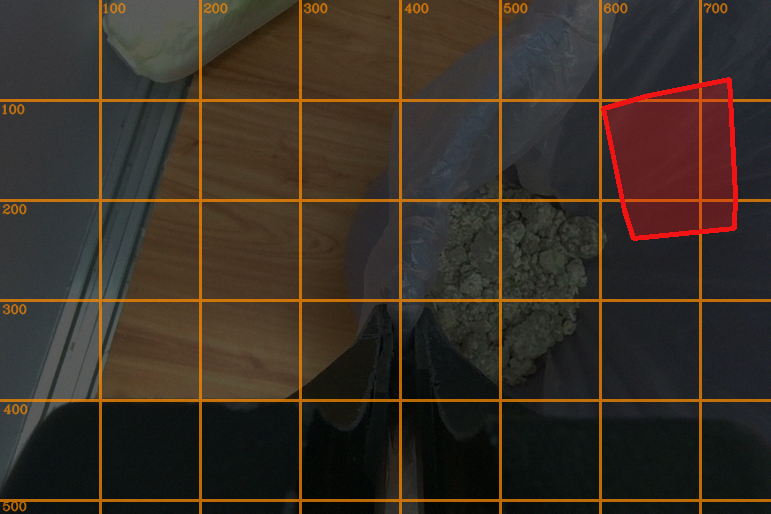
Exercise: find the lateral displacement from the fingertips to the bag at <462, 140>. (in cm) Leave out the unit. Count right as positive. 1.6
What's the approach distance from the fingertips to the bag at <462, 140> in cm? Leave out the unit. 2.4
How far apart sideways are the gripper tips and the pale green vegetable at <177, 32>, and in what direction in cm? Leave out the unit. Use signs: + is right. -17.9
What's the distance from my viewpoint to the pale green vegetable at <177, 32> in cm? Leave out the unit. 35.6
